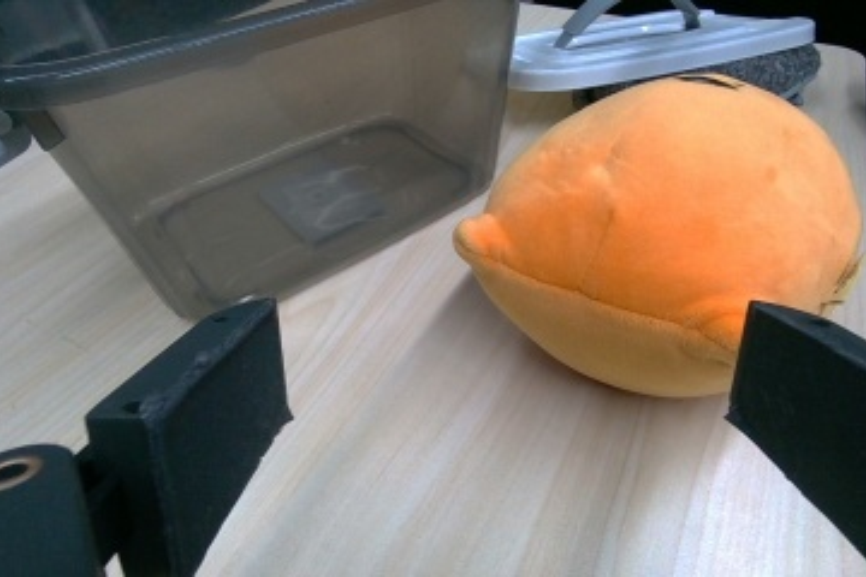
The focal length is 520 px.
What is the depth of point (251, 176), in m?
0.21
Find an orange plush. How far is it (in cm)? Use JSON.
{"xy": [672, 210], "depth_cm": 15.3}
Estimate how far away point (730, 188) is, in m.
0.15
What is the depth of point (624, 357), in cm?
17.0
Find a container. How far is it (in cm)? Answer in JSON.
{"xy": [268, 131], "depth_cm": 19.9}
